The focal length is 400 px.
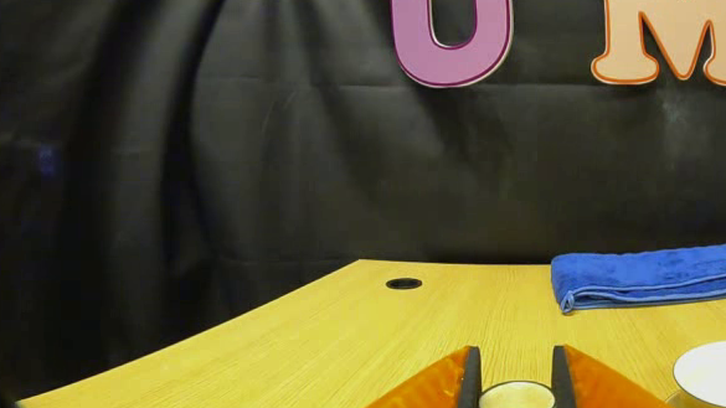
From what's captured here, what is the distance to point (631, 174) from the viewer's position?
51.2 cm

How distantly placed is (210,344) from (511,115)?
0.56 meters

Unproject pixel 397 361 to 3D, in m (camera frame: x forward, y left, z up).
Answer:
(0.329, -0.020, -0.157)

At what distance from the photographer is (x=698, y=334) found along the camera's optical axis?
0.26 meters

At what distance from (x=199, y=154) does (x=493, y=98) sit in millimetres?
495

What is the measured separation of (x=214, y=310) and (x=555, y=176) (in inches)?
24.76

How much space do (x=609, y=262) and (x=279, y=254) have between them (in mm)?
540

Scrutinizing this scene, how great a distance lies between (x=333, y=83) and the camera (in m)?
0.69

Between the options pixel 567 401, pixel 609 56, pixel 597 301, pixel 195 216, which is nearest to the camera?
pixel 567 401

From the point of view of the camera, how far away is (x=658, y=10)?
43.7cm

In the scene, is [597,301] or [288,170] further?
[288,170]

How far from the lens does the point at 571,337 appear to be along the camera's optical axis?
328mm

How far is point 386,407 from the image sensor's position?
10.7cm

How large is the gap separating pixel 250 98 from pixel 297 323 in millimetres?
419

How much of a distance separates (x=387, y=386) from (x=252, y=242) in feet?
1.43

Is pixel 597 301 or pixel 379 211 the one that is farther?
pixel 379 211

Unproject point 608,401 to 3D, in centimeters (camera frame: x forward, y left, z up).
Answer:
(8.8, -6.5, -7.0)

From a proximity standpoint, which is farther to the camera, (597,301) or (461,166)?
(461,166)

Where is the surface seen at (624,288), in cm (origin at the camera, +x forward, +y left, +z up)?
(39.1, -30.3, -12.5)

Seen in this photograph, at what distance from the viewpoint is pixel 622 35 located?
1.558 ft

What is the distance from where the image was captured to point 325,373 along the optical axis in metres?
0.31

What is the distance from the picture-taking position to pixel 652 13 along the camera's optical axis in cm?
44.3

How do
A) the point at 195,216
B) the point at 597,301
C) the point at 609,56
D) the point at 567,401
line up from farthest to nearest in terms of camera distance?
the point at 195,216 → the point at 609,56 → the point at 597,301 → the point at 567,401
